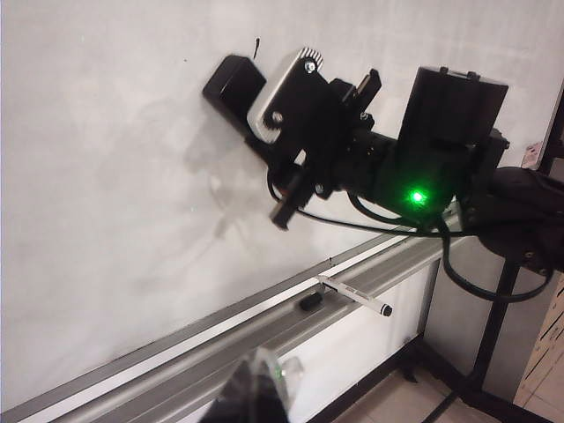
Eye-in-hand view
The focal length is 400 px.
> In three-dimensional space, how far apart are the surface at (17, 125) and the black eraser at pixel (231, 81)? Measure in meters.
About 0.168 meters apart.
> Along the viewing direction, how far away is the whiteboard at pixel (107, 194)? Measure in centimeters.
The whiteboard at pixel (107, 194) sits about 34.5 centimeters away.
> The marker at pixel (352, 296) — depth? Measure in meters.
It's about 0.566 meters away.
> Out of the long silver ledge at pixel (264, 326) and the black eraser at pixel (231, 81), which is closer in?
The black eraser, by the look of it.
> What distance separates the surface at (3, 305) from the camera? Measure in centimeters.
32.4 centimeters or so.
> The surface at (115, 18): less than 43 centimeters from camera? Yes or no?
Yes
